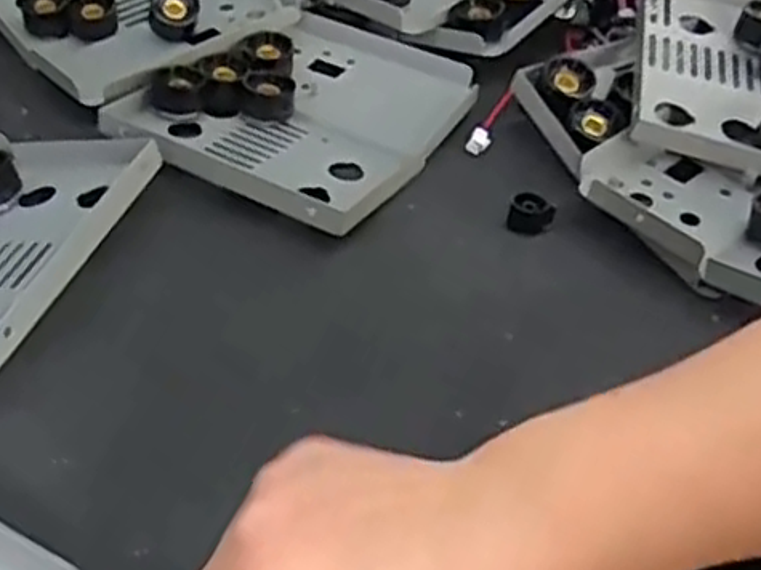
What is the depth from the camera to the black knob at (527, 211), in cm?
49.7
